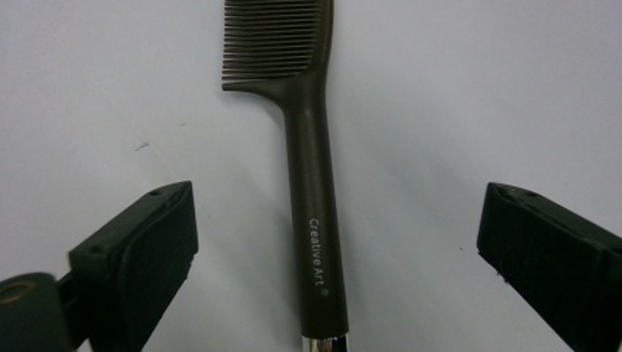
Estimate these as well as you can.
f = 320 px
Please tell me whether the surface at x=156, y=316 or the surface at x=213, y=225 is farther from the camera.
surface at x=213, y=225
Let me know the depth of the surface at x=348, y=173. (in inches) Digits only.
5.8
the depth at the surface at x=496, y=250 (inches)? Digits only.
3.4
What's the distance from my viewpoint to the surface at x=151, y=310 (inches)? Digits only.
2.7
